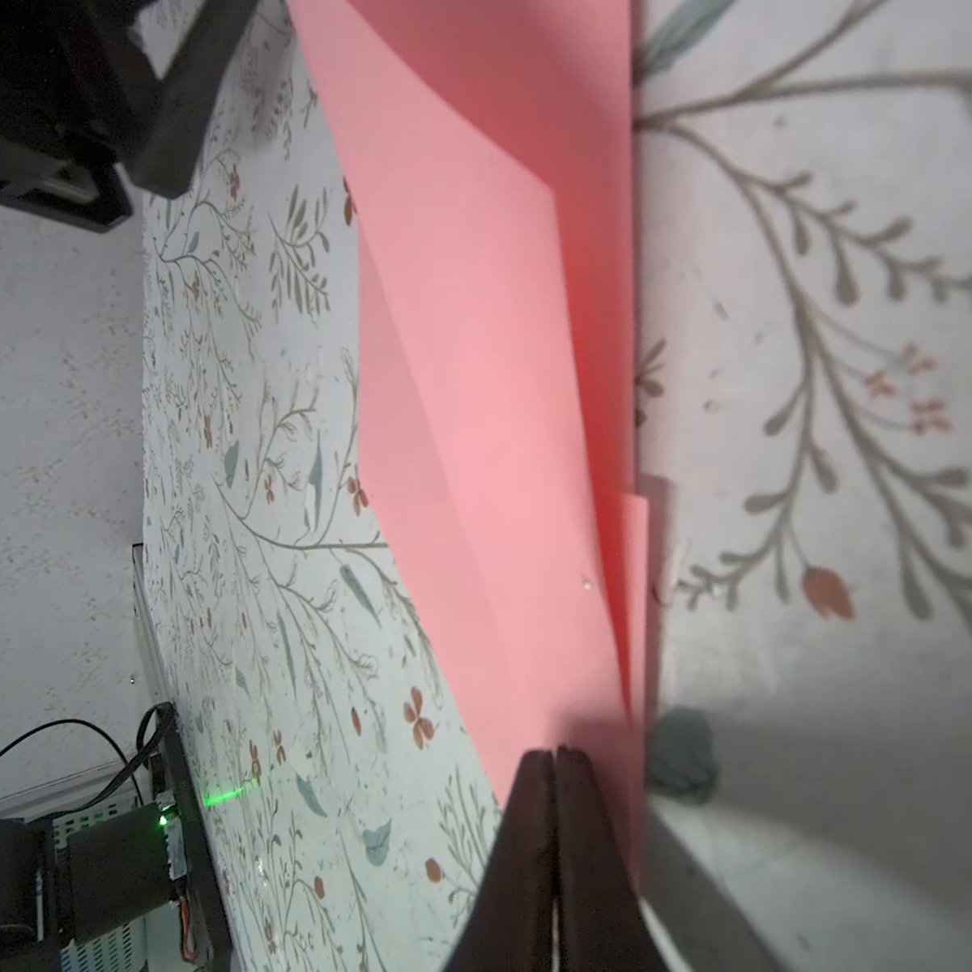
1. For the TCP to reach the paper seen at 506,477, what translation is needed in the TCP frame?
Left by 0.9 cm, up by 4.1 cm and forward by 2.9 cm
